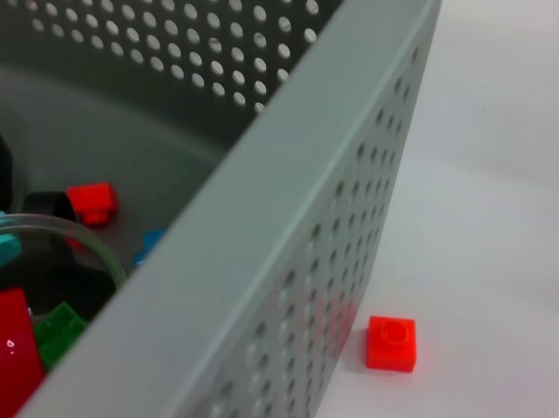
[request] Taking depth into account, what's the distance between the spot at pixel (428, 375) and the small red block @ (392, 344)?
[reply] 1.8 cm
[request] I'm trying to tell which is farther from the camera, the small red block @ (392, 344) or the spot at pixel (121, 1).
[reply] the spot at pixel (121, 1)
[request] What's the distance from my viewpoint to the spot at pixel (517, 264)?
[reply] 24.6 cm
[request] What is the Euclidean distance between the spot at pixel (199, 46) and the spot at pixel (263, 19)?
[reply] 3.7 cm
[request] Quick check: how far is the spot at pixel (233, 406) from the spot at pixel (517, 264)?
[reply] 18.2 cm
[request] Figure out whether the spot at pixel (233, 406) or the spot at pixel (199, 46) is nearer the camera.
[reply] the spot at pixel (233, 406)
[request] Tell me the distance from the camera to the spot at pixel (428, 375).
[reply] 21.8 cm
